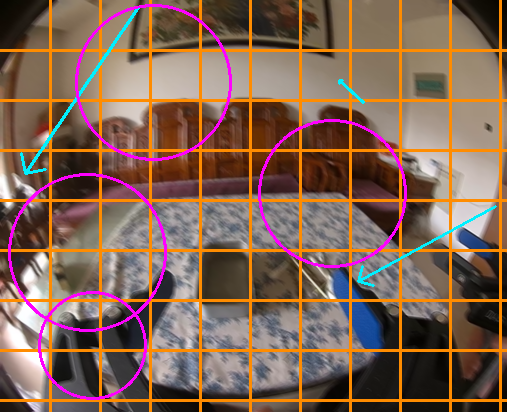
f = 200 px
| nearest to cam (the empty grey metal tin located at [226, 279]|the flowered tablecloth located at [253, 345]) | flowered tablecloth |
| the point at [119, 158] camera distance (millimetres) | 1384 |
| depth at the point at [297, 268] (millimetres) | 514 |
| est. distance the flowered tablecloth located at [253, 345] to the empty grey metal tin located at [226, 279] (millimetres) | 194 |
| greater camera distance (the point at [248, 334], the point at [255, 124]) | point at [255, 124] |
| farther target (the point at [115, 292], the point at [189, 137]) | point at [189, 137] |
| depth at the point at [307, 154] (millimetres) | 1427 |
